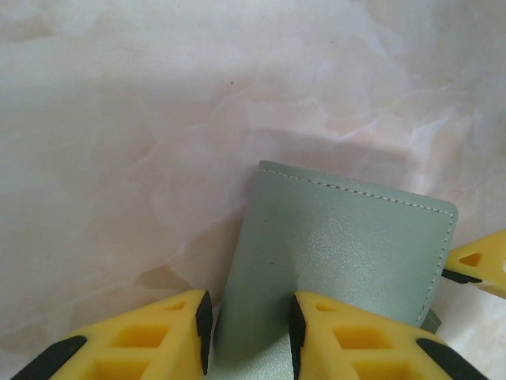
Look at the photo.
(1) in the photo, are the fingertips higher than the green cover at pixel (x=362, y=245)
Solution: no
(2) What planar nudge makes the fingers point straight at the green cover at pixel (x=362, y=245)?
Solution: right 3.4 cm, up 1.7 cm
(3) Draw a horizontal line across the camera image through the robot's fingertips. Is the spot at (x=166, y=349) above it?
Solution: no
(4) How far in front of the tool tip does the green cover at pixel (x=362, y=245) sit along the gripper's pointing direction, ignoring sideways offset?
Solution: about 0.8 cm
